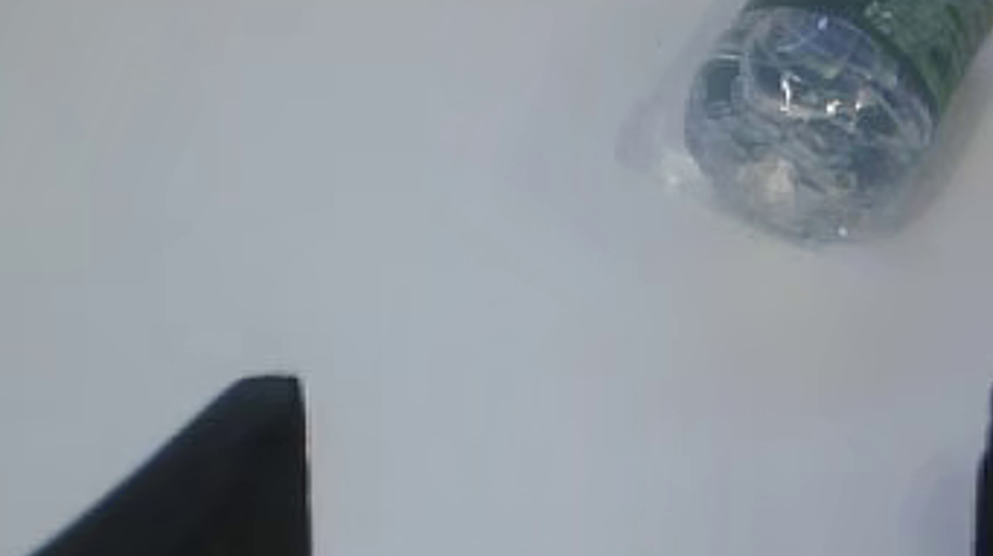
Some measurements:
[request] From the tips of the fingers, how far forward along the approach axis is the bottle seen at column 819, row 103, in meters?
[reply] 0.223 meters.
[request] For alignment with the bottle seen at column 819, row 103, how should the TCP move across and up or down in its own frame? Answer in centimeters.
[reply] Right by 4.6 centimeters and down by 5.3 centimeters.
